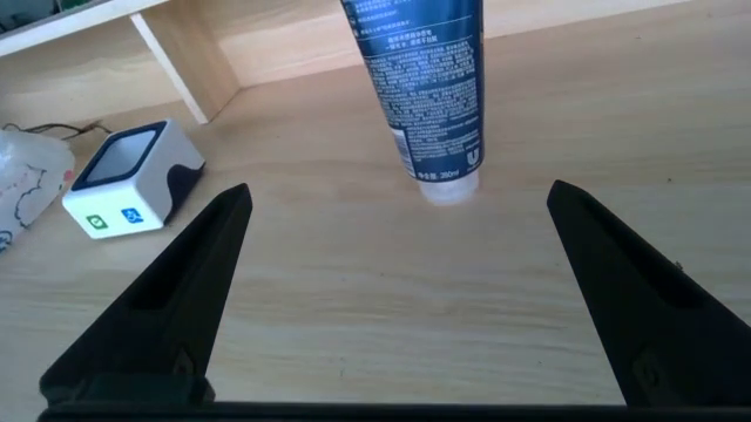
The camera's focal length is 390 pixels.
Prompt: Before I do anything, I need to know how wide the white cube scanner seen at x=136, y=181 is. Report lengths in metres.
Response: The white cube scanner seen at x=136, y=181: about 0.141 metres.

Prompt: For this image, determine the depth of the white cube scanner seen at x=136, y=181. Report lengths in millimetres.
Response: Roughly 352 millimetres.

